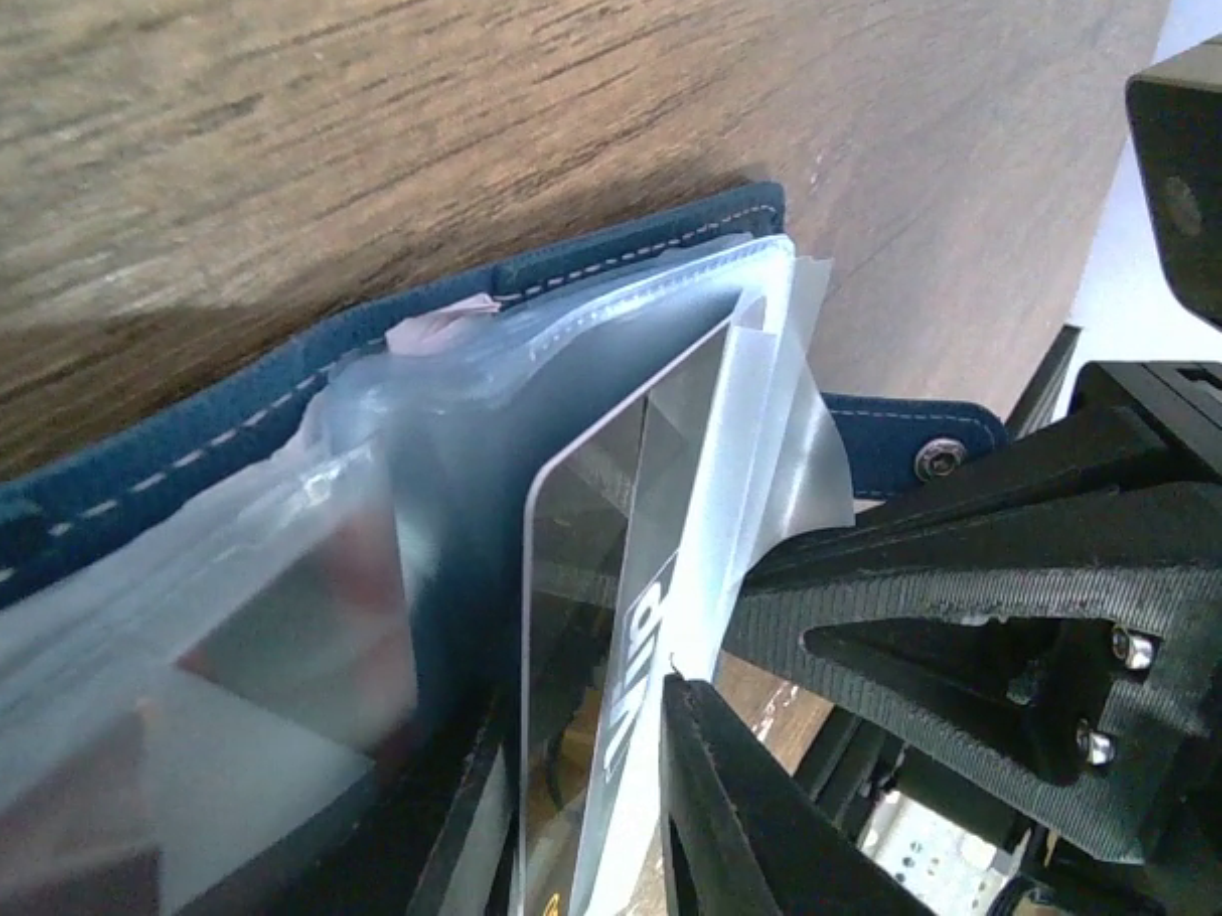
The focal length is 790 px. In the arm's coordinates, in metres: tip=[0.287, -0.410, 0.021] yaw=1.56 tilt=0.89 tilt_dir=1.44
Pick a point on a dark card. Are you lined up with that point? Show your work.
Dark card: pixel (588, 554)
Going straight down, the gripper lands at: (576, 717)
Error right in the image ≈ 0.004 m
Error up in the image ≈ 0.023 m
Image right, in the arm's axes = (cos(yaw), sin(yaw)) = (cos(1.56), sin(1.56)) = (0.011, 1.000)
Image up, in the arm's axes = (-sin(yaw), cos(yaw)) = (-1.000, 0.011)
Move = error right × image right + error up × image up = 0.004 × (0.011, 1.000) + 0.023 × (-1.000, 0.011) = (-0.023, 0.004) m
Goal = tip + move = (0.287, -0.410) + (-0.023, 0.004) = (0.264, -0.406) m
Distance to move = √((-0.023)² + 0.004²) = 0.023 m
Lined up (within 0.02 m)? 0.023 ≥ 0.02, so no
